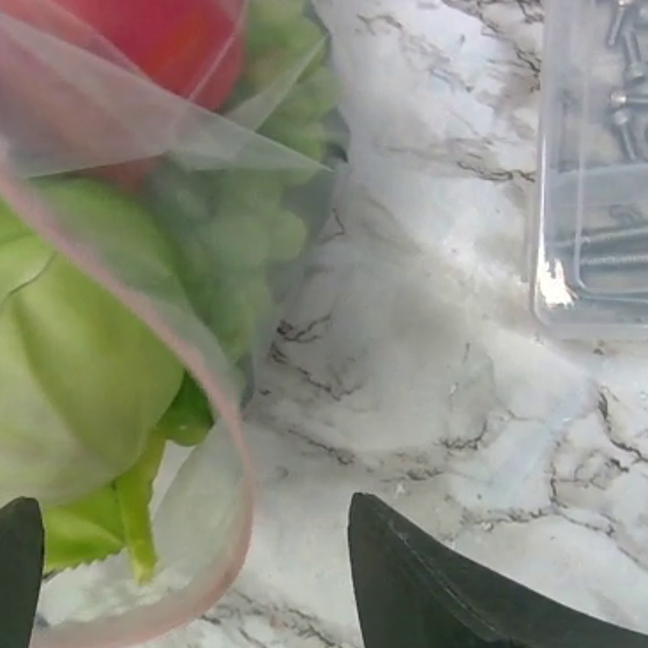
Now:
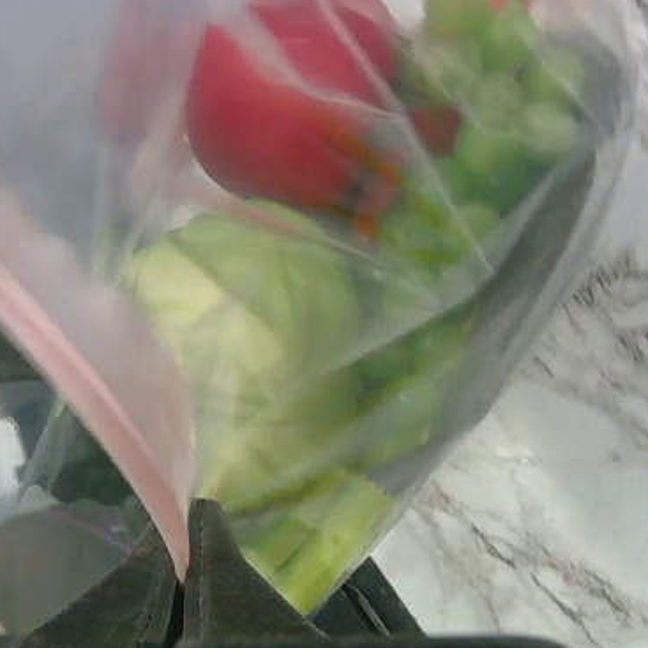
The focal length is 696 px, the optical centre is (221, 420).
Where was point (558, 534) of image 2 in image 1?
[253, 574]
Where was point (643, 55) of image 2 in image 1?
hidden
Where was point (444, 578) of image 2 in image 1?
out of view
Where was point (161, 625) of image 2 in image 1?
on the gripper
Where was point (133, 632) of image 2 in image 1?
on the gripper
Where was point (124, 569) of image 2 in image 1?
on the gripper
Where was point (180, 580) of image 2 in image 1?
on the gripper
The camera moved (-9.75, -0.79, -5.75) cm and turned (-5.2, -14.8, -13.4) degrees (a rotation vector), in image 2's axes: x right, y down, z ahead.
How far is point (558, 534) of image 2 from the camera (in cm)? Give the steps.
Match in image 1: (253, 574)
Lens distortion: small
Corrected for the turn = (253, 574) rotated by (5.2, 14.8, 13.4) degrees = (405, 538)
Disparity in x = 405 - 558 = -153 px
Pixels from centre = 405 - 221 = 184 px
Depth = (focal length * move right - pixels from centre * move ahead) / disparity = (696 * (-9.75) - 184 * (-5.75)) / (-153) = (-6786 - (-1058)) / (-153) = -5728 / (-153) = 37.4 cm
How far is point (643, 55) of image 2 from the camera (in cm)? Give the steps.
Match in image 1: hidden, so can't triangulate
Depth by eye: about 34.2 cm
